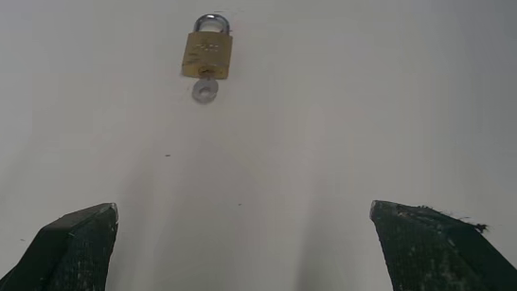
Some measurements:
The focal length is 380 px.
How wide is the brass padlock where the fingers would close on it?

Approx. 22 millimetres

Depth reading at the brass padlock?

Approx. 178 millimetres

